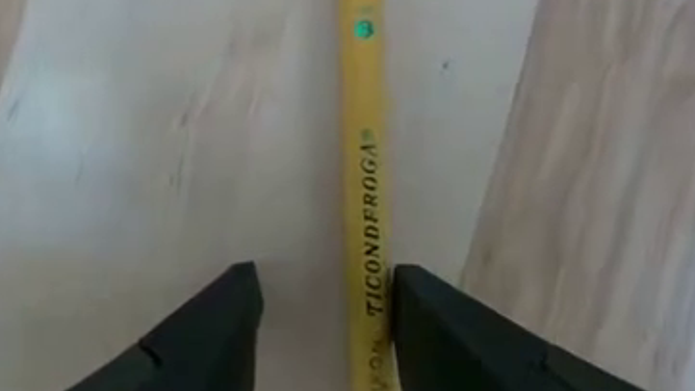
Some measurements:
what depth is the spot at (x=416, y=189) at
(in meters)
The depth is 0.097m.

What distance is the yellow pencil at (x=362, y=126) from the camera at in meters?
Looks like 0.095m.

From where this photo was taken, how far away is the spot at (x=101, y=220) in meters?
Roughly 0.092m from the viewpoint.

